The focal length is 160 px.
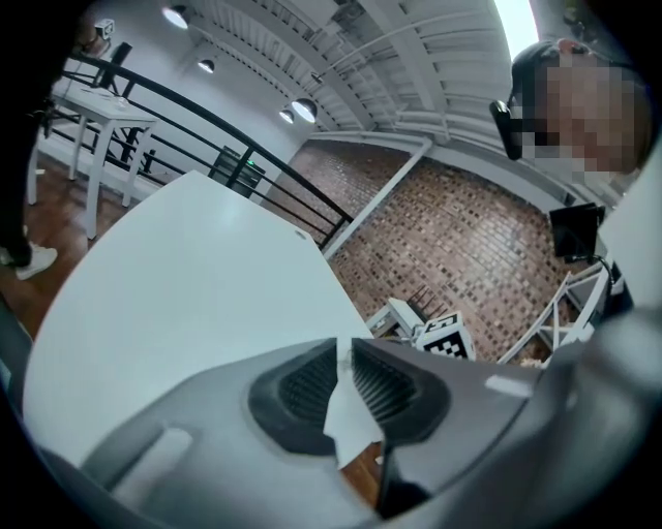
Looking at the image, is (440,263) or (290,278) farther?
(440,263)

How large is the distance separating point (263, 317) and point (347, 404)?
0.191 meters

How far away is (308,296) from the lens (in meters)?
0.375

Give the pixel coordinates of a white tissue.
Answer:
(347,425)

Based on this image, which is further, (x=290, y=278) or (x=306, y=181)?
(x=306, y=181)

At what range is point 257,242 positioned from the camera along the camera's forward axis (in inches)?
15.25

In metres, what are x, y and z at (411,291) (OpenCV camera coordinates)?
(0.734, 0.296, 1.413)

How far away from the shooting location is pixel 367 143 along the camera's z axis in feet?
8.417

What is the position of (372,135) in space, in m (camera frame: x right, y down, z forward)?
(0.690, -2.345, 2.388)

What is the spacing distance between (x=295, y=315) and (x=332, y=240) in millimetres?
2120

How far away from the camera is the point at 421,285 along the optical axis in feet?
4.497

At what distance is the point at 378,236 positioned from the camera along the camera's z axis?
1851mm

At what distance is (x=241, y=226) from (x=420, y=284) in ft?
4.914

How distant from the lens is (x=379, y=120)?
2.386 meters

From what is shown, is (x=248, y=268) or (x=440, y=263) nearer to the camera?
(x=248, y=268)

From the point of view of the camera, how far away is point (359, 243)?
1.995m

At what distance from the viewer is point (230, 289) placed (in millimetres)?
220

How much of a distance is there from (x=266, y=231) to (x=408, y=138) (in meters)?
2.510
